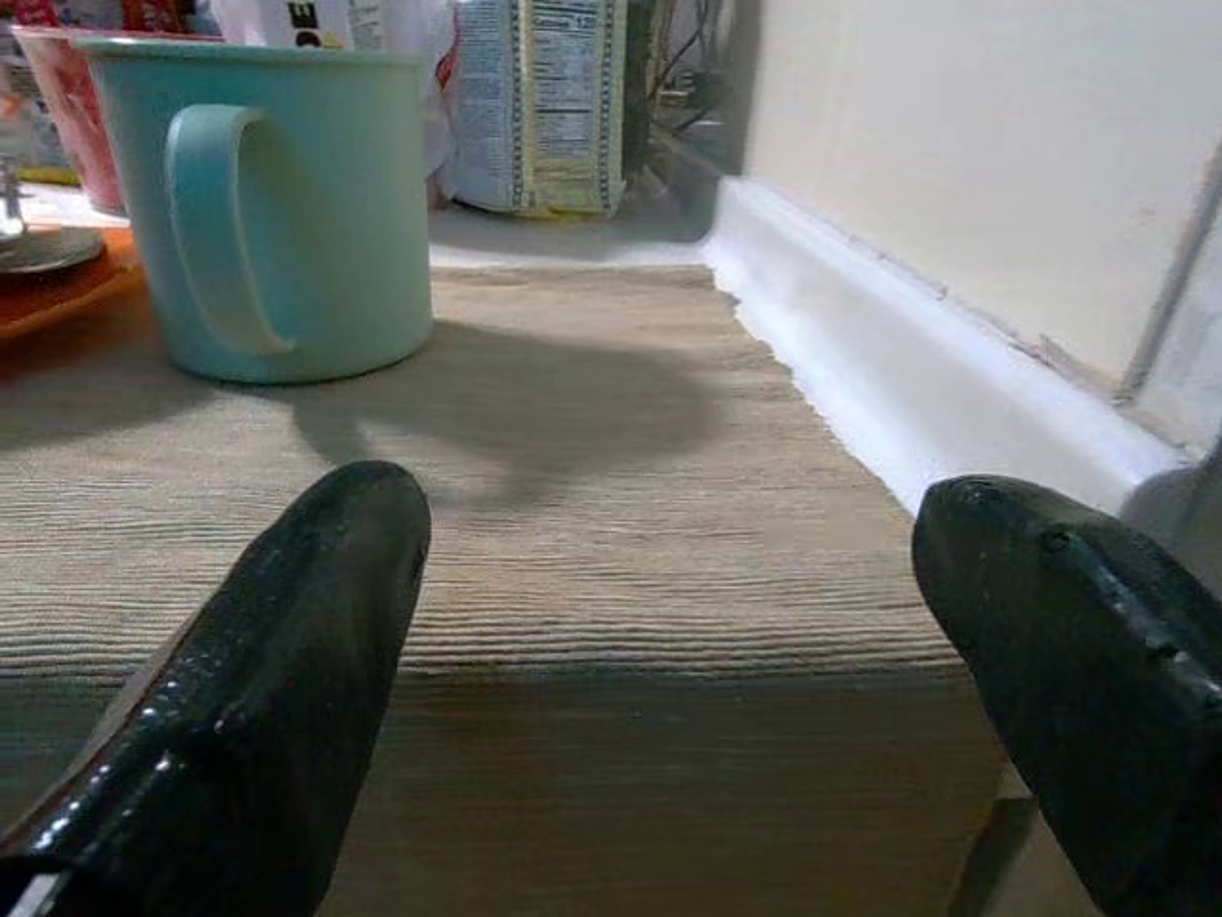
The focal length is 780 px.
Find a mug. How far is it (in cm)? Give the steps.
Position in the image: (268, 193)
Edge pixels: (129, 215), (424, 201)
Span in the image = sqrt((424 - 129)^2 + (215 - 201)^2) = 295 px
Physical span ≈ 7.1 cm
Depth = focal length * physical span / span in the image = 780 * 7.1 / 295 = 18.8 cm
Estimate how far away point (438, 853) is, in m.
0.135
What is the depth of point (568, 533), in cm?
14.5
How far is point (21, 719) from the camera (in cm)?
11.2
